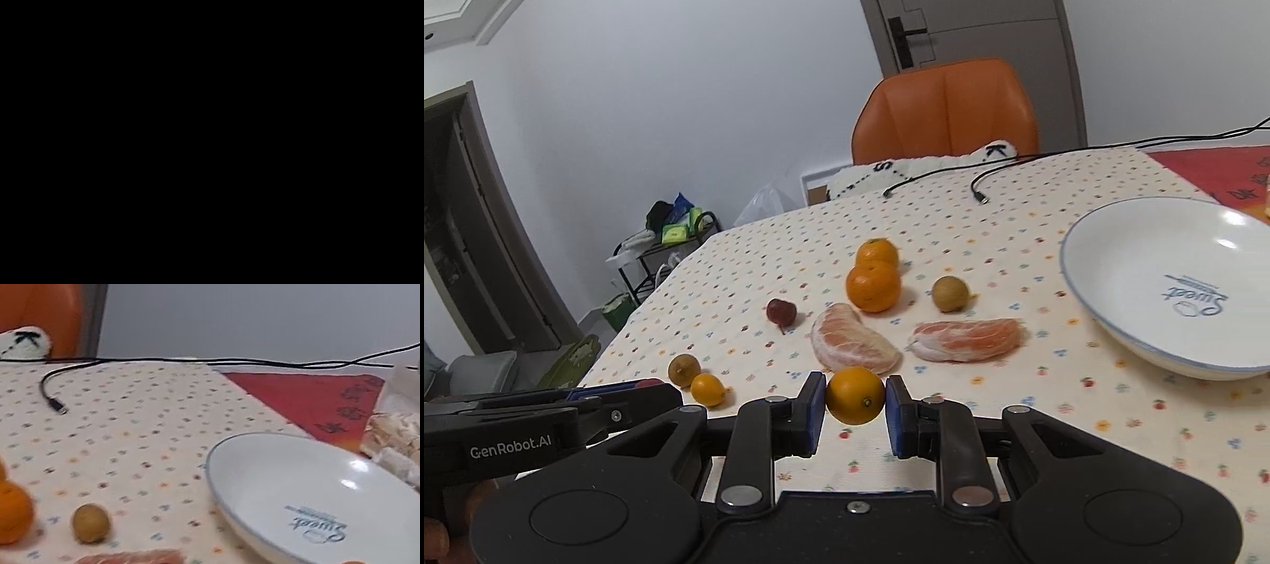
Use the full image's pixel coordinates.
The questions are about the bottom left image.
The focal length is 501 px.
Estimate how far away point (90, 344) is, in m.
2.014
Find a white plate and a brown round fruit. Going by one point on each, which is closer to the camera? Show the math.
White plate: at (321, 514), depth: about 42.2 cm
Brown round fruit: at (90, 522), depth: about 32.8 cm
Comparison: 32.8 < 42.2
Answer: brown round fruit
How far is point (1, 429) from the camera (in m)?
0.451
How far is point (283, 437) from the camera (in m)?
0.466
